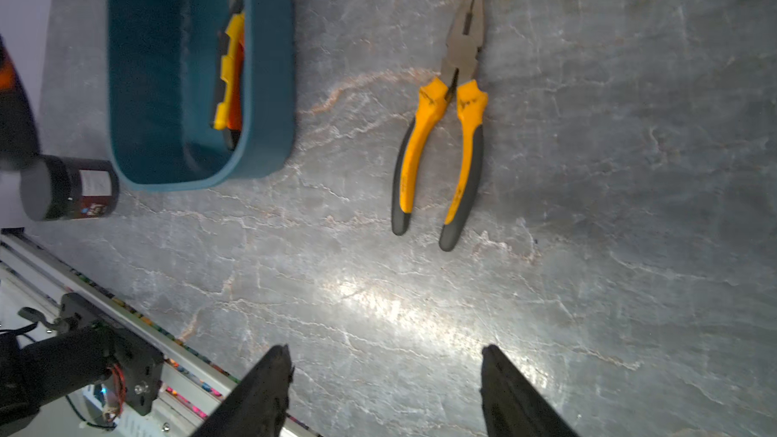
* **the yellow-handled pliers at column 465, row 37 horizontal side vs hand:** Right.
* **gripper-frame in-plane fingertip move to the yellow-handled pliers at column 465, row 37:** 5.5 centimeters right, 9.3 centimeters up.
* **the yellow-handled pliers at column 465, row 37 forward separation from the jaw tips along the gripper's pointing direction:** 15.7 centimeters.
